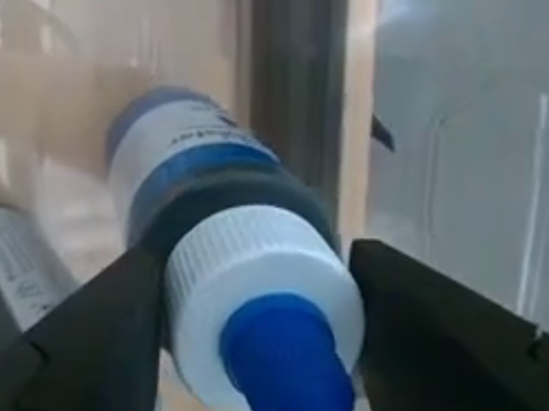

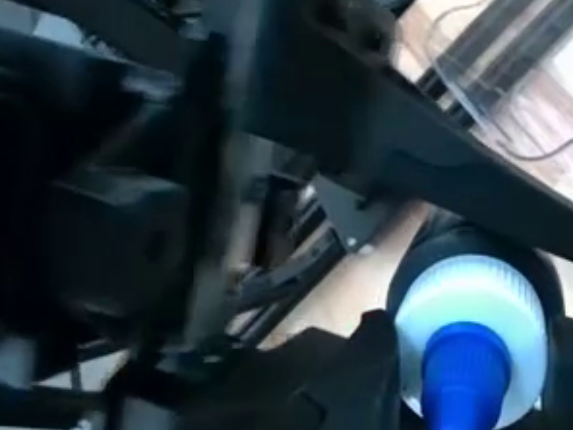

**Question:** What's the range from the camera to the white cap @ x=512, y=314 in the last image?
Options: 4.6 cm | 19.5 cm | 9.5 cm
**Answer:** 9.5 cm

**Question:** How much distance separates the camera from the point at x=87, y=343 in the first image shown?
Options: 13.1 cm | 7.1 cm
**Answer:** 7.1 cm

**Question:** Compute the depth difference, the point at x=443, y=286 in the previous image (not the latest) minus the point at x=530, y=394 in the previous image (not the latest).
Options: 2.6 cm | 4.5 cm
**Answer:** 2.6 cm

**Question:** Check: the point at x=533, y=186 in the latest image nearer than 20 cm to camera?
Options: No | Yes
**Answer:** Yes

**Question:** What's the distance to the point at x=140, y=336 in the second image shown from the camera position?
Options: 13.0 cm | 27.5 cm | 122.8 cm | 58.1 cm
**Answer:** 13.0 cm

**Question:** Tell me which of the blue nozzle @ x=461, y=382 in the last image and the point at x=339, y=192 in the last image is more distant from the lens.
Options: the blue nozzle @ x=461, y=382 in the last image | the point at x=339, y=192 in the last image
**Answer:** the point at x=339, y=192 in the last image

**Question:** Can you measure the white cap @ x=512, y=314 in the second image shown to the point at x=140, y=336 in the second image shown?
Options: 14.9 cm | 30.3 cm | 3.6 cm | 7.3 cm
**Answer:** 7.3 cm

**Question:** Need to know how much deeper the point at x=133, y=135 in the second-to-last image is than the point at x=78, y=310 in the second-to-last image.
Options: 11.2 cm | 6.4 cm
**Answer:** 6.4 cm

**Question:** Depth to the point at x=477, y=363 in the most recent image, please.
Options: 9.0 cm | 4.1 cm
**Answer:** 9.0 cm

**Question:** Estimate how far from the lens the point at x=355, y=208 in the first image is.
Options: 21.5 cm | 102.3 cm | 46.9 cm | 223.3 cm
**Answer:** 21.5 cm

